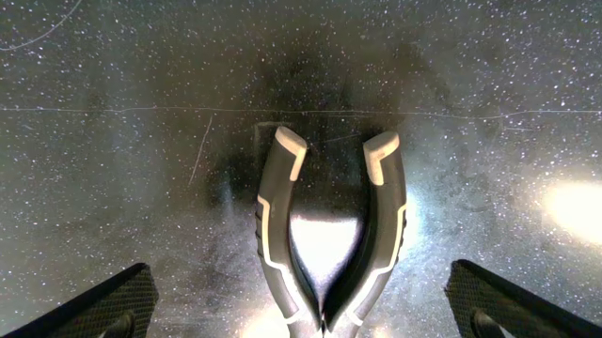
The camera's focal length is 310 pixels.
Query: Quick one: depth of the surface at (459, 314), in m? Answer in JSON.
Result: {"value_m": 0.092}
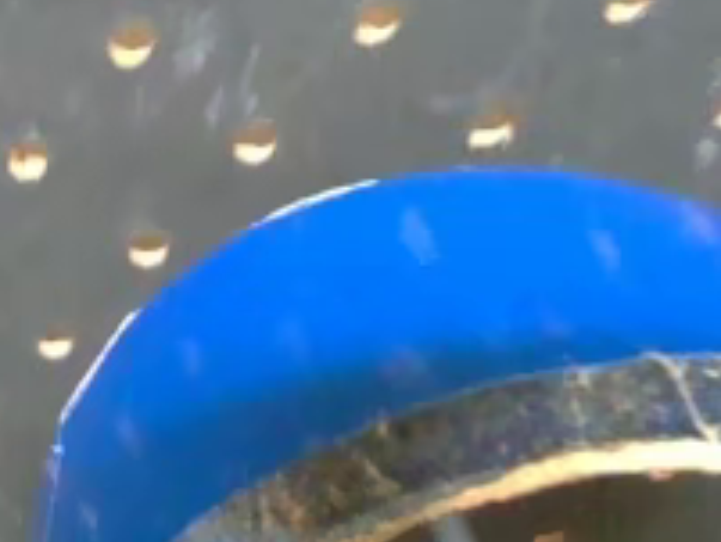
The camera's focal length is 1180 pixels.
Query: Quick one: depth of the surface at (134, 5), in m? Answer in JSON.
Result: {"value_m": 0.128}
